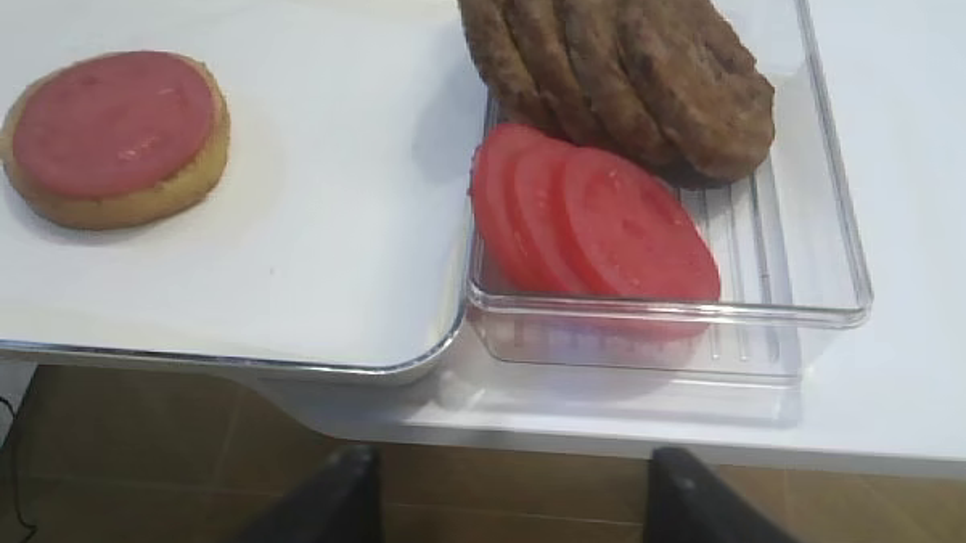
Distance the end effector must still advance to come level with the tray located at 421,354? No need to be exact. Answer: Approximately 15 cm.
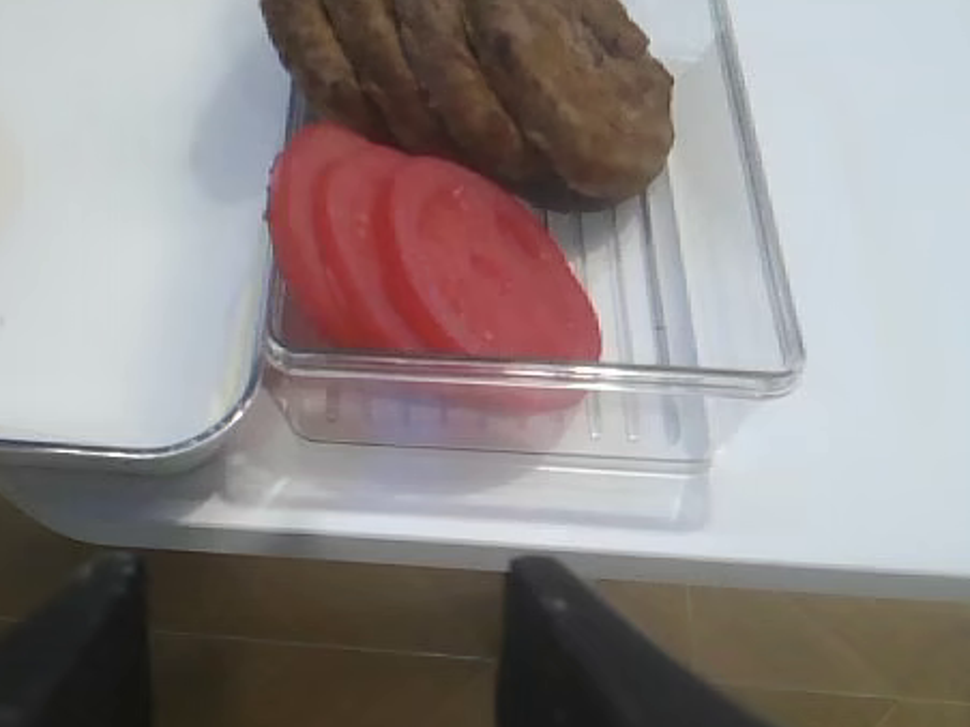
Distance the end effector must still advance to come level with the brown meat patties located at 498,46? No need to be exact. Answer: Approximately 21 cm.
